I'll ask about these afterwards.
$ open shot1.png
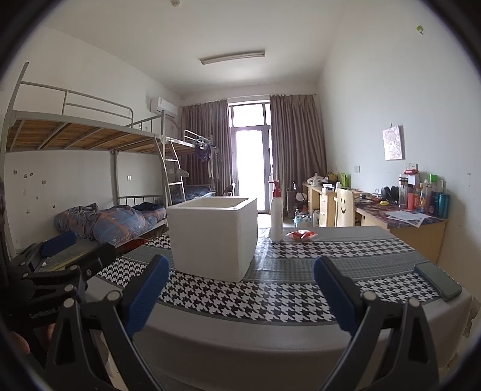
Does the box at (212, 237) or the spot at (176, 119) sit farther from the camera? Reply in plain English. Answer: The spot at (176, 119) is more distant.
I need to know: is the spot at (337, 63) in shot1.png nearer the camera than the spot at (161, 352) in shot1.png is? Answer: no
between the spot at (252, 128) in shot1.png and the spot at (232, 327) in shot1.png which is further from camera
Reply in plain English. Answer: The spot at (252, 128) in shot1.png, I'd say.
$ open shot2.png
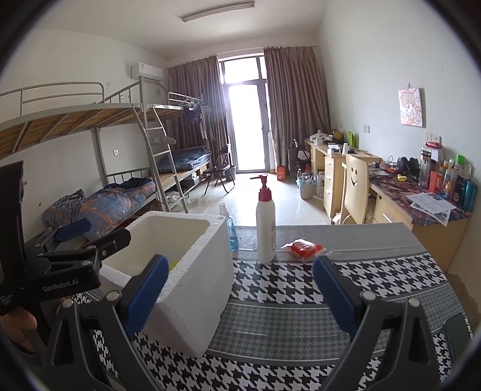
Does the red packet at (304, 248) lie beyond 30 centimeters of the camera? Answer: yes
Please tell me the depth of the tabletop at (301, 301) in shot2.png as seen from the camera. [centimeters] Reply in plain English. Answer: The depth is 28.6 centimeters.
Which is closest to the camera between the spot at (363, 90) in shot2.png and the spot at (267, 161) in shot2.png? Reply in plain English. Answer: Looks like the spot at (363, 90) in shot2.png.
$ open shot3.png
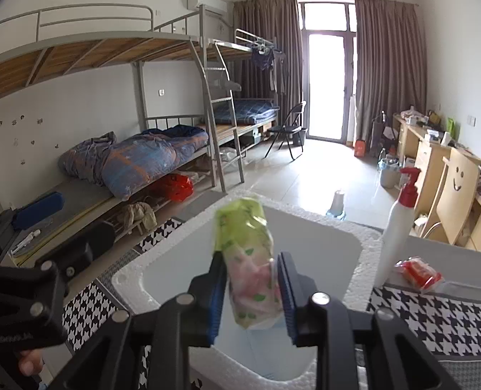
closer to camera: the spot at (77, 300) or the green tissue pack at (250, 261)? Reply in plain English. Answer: The green tissue pack at (250, 261) is closer to the camera.
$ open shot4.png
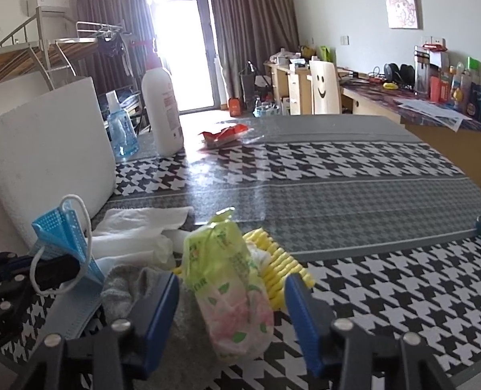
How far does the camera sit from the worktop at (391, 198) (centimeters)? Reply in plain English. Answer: Around 23.2 centimeters.
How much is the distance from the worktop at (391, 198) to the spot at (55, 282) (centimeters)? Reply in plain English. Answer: Roughly 31.3 centimeters in a straight line.
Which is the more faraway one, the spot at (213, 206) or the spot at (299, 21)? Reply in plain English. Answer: The spot at (299, 21), it's more distant.
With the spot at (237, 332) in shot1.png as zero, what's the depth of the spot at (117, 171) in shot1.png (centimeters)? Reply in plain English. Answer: The spot at (117, 171) in shot1.png is 216.9 centimeters farther back.
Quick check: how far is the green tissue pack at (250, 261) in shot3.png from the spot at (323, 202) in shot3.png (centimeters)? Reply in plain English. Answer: Approximately 197.6 centimeters.
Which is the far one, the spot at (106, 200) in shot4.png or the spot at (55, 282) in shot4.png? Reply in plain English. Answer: The spot at (106, 200) in shot4.png is more distant.
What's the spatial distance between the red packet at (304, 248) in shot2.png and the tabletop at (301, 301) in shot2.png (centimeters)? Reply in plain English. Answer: It's about 13.6 centimeters.
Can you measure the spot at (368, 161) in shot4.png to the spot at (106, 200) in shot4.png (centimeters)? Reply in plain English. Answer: Roughly 35.8 centimeters in a straight line.
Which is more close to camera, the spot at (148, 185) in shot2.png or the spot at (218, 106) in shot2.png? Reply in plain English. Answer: The spot at (148, 185) in shot2.png is the nearer one.
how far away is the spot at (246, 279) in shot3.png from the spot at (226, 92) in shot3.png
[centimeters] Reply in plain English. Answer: About 211.9 centimeters apart.
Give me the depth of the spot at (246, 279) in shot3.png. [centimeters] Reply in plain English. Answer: It's about 9.3 centimeters away.
